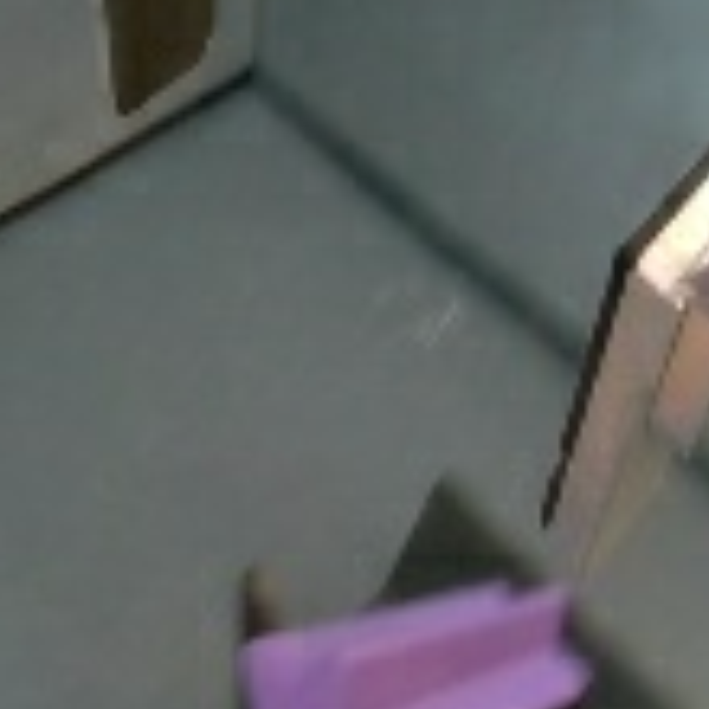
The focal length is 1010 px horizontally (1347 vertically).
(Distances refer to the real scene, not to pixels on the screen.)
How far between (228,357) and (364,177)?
133 mm

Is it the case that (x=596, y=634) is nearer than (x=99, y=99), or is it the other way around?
(x=596, y=634)

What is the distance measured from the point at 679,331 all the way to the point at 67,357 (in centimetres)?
38.7

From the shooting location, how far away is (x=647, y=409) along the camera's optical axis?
0.114 metres

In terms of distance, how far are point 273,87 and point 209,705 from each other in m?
0.313

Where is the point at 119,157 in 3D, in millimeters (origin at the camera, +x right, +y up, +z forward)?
(-128, 80, 548)

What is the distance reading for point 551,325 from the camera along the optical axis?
0.503 metres

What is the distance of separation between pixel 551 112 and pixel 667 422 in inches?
16.21

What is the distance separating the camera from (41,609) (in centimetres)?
37.8

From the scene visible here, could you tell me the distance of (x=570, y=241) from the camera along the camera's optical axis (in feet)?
1.624

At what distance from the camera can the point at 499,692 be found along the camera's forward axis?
0.304m

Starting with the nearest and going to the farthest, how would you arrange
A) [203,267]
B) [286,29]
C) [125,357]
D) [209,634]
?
[209,634], [125,357], [203,267], [286,29]

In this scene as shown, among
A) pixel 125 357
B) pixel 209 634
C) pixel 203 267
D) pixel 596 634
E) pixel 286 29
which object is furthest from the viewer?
pixel 286 29

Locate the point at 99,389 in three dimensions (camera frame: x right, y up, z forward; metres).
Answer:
(-0.115, -0.012, 0.449)

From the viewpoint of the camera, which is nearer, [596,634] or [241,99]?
[596,634]

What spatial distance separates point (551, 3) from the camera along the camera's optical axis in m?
0.520

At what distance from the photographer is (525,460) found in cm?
45.1

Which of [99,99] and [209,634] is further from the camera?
[99,99]

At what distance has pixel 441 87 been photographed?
0.539 meters

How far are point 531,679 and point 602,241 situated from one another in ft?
0.688

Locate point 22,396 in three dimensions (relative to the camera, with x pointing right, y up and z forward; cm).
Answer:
(-14.8, -1.4, 44.2)

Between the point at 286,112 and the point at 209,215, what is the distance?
0.087 metres

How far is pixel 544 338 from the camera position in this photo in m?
0.499
